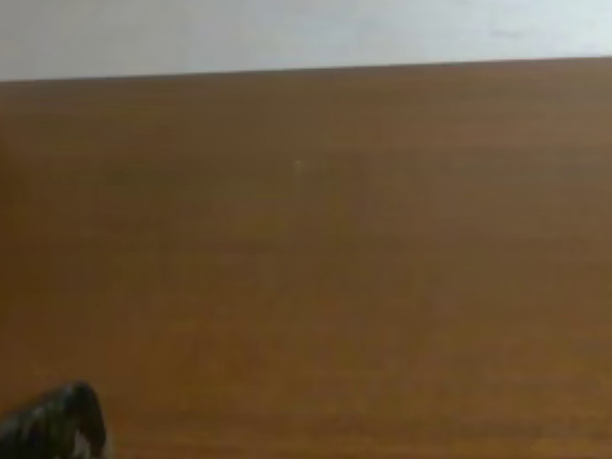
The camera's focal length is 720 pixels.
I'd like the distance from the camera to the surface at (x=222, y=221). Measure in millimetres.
Somewhere near 478 mm.
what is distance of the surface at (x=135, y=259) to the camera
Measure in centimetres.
About 46.3 cm from the camera.
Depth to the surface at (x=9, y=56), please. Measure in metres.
Roughly 0.758 m.
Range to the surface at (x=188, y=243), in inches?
Estimated at 18.3 in.
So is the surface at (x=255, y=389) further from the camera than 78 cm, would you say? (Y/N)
N.
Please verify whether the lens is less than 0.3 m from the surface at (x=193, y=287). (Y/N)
N.
